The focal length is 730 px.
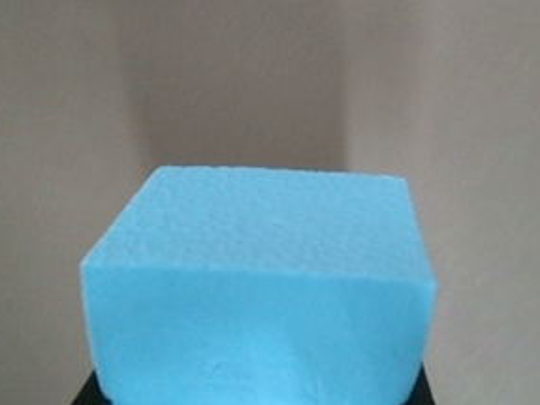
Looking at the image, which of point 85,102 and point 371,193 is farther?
point 85,102

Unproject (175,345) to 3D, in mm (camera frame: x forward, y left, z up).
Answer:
(128, 16, -24)

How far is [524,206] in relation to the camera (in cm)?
23.8

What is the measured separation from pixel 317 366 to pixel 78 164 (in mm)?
147

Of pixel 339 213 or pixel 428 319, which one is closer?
pixel 428 319

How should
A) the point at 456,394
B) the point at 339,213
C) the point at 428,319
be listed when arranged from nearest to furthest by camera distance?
the point at 428,319
the point at 339,213
the point at 456,394

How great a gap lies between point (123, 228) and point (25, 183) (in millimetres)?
129

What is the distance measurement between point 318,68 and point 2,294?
0.442 feet

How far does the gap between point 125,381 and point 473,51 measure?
0.504 feet

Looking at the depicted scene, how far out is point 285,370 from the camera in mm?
128

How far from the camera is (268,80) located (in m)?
0.236

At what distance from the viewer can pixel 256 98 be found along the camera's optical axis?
0.781ft

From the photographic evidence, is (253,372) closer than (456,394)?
Yes

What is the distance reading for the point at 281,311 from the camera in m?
0.124

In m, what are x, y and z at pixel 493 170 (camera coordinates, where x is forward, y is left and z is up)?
(0.236, -0.074, 0.011)

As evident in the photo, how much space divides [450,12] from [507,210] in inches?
2.67

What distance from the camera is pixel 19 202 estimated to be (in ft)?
0.832

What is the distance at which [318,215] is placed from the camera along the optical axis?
144 millimetres

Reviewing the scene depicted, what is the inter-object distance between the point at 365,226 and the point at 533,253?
0.407ft

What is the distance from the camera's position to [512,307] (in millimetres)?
247

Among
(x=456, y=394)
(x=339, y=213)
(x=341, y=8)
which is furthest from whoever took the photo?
(x=456, y=394)

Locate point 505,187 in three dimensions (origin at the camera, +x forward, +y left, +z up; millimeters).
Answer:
(237, -78, 5)

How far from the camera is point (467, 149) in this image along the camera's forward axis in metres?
0.235
